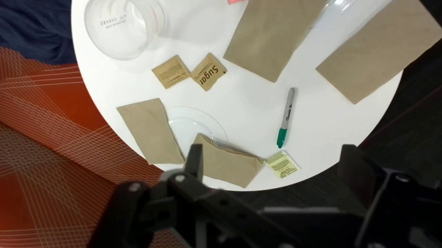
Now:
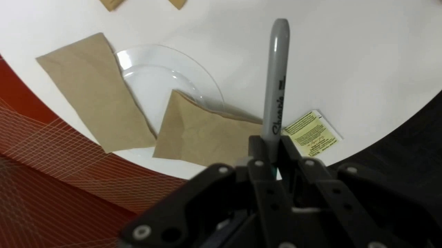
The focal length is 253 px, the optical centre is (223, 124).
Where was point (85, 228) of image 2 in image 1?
hidden
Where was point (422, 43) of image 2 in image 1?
[343, 122]
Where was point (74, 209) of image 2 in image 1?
[106, 197]
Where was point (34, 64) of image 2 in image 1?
[114, 110]
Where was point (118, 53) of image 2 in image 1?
[167, 109]
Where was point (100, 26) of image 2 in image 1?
[159, 95]
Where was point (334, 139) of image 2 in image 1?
[295, 168]
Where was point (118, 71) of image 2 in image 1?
[166, 119]
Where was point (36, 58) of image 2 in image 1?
[116, 107]
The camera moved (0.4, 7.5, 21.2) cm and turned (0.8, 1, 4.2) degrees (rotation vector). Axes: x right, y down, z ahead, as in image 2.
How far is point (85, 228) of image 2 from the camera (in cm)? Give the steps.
Match in image 1: hidden, so can't triangulate
Depth ≈ 78.4 cm
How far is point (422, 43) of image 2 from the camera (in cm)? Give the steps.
Match in image 1: (343, 122)
Lens distortion: small
With the camera's turn undone = (343, 122) rotated by (-0.8, -1, -4.2) degrees = (337, 117)
Disparity in x = 337 - 422 = -85 px
Pixels from centre = 337 - 223 = 114 px
Depth = (focal length · move right - pixels from centre · move ahead) / disparity = (253 · 0.4 - 114 · 21.2) / (-85) = (101.2 - 2416.8) / (-85) = -2315.6 / (-85) = 27.2 cm
